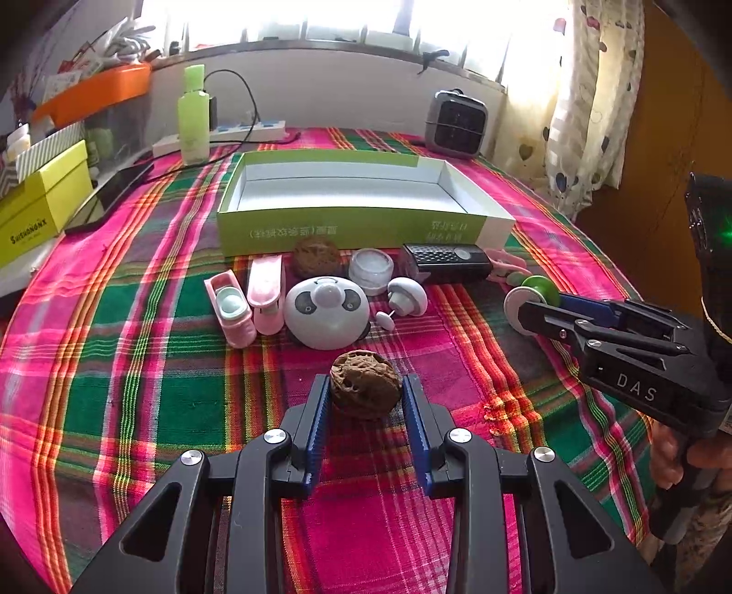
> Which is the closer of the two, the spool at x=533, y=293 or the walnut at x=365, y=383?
The walnut, it seems.
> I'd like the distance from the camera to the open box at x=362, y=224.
It's 18.9 cm away.
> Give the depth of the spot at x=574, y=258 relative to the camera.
About 27.4 cm from the camera.
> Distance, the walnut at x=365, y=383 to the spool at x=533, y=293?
Close to 12.9 cm.
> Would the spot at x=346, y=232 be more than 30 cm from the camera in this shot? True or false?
false
